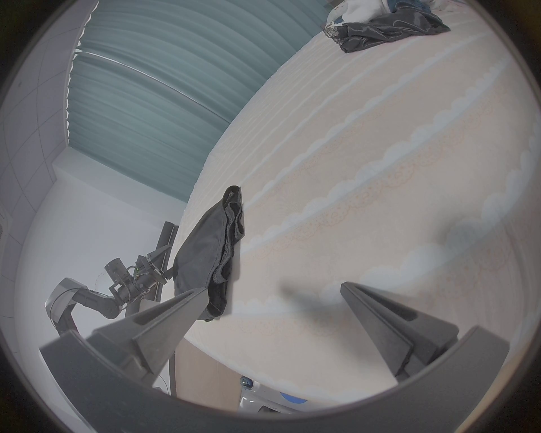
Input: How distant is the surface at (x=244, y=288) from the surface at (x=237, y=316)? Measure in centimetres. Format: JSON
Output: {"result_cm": 3.5}
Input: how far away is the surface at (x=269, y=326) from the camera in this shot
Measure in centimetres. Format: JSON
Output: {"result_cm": 11.1}
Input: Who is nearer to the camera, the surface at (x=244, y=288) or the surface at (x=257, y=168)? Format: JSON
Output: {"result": "surface at (x=244, y=288)"}
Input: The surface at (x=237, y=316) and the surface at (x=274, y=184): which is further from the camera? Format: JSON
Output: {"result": "surface at (x=274, y=184)"}
